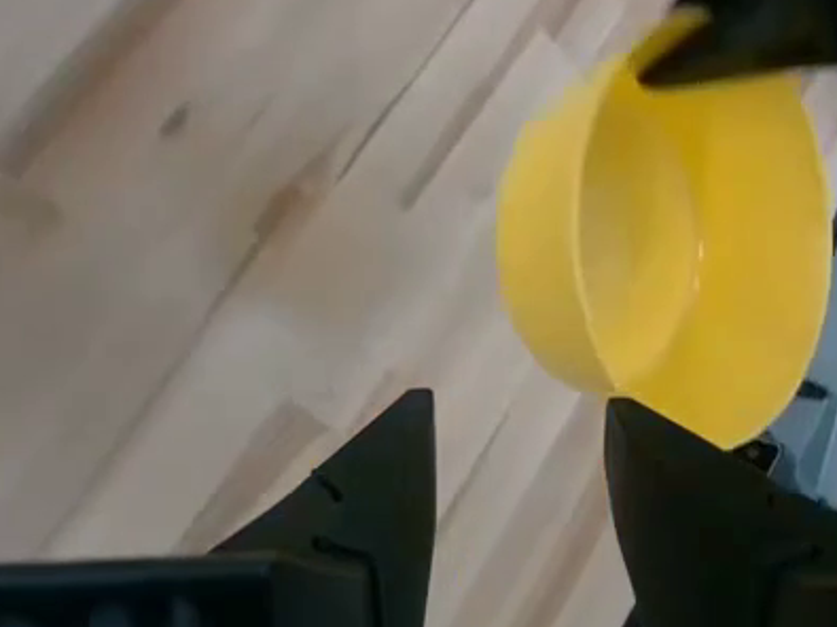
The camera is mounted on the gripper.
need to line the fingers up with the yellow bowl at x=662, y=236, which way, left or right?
Right.
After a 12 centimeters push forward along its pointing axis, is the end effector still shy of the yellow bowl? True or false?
True.
